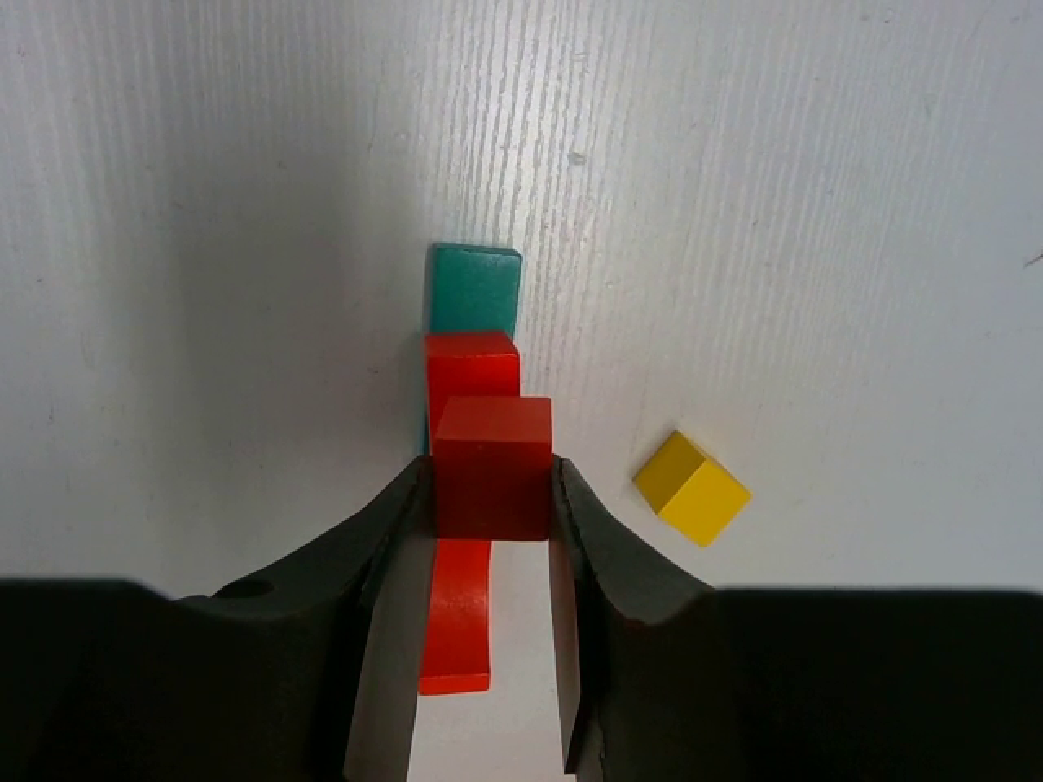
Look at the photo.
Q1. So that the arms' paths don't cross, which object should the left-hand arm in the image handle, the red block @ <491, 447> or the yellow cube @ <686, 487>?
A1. The red block.

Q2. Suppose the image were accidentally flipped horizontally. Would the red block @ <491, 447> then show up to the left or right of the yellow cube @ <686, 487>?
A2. Right.

